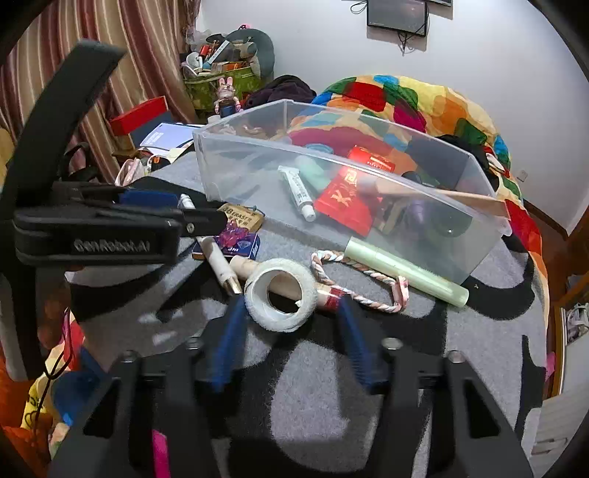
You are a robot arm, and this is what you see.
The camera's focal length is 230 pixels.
Is the white tape roll at [281, 300] nearer to the point the photo was taken from than the surface at [359, 149]? True or false?
Answer: True.
Would you say the surface at [448, 301] lies more than 3 inches from where the camera is? True or false?
Answer: True.
Say the depth of the surface at [272, 283]. (Unit: inches) Just the number.
Answer: 5
Is the distance from the camera to the surface at [398, 101] smaller than the distance from the camera to the surface at [223, 58]? True or false?
Answer: True.
Guess how far the surface at [422, 124] is from the lens. (Unit: inches) Just the number.
Answer: 25
Let me know the depth of the surface at [291, 64]. (Unit: inches) Just the number.
Answer: 55
